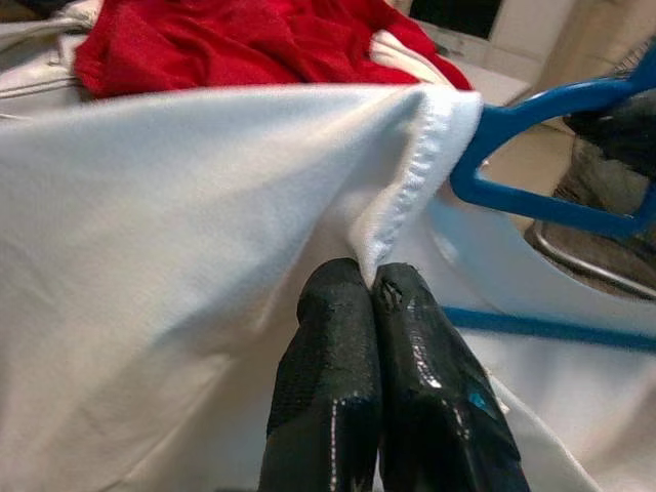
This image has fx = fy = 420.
The z-distance from the camera to point 493,398 is 6 centimeters.
From the lens, point 185,196 is about 9 centimeters away.
Point 532,268 sits 13 centimeters from the camera.
Of point 585,364 and point 230,324, the more remote from the camera is point 585,364.
Comparing point 223,123 and point 424,355, the smaller distance from the camera belongs to point 424,355.
A straight line from point 223,123 to point 532,268 would be 10 centimeters long.
Straight-line distance, point 230,324 to point 185,196: 3 centimeters.
